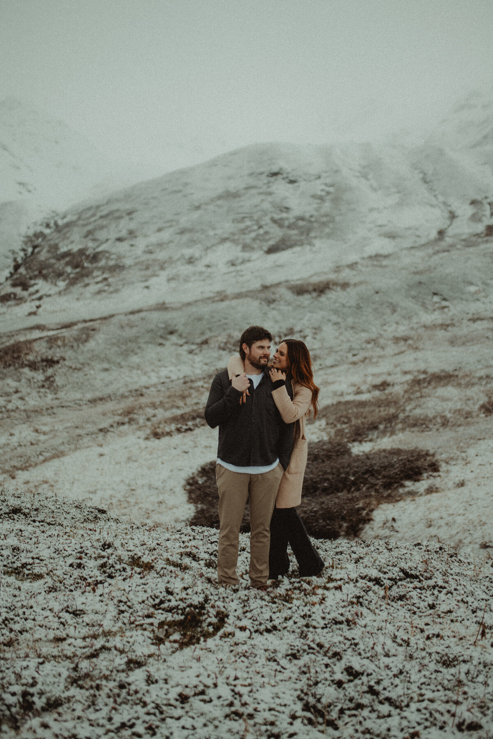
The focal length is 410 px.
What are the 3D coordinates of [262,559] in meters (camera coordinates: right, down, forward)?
(0.27, 3.13, 6.72)

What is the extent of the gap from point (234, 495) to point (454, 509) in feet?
24.4

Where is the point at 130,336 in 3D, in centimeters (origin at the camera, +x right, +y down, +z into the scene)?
(-910, -262, 3194)

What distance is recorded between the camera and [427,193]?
220ft

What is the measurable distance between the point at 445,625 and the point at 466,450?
9547 millimetres

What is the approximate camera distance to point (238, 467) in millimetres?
6242

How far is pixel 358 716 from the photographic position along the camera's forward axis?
14.9 ft

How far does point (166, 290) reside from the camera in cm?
4425

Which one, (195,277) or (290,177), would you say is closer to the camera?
(195,277)

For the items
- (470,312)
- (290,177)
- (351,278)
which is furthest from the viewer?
(290,177)

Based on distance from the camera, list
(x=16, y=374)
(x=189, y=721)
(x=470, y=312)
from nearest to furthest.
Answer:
(x=189, y=721)
(x=16, y=374)
(x=470, y=312)

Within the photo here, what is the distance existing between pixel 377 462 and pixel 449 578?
276 inches

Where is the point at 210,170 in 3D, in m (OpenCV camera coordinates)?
(-6.69, -37.09, 76.00)

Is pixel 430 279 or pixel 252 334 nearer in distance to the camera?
pixel 252 334

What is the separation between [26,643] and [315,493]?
9.42 metres

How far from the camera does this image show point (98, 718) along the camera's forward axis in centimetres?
425

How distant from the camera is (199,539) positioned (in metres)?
9.55

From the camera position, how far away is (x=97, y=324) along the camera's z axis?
3338 centimetres

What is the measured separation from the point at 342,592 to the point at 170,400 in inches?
699

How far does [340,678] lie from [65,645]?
11.5 ft

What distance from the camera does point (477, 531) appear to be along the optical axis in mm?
9648

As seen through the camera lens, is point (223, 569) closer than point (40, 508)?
Yes

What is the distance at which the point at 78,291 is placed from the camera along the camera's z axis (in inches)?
1810
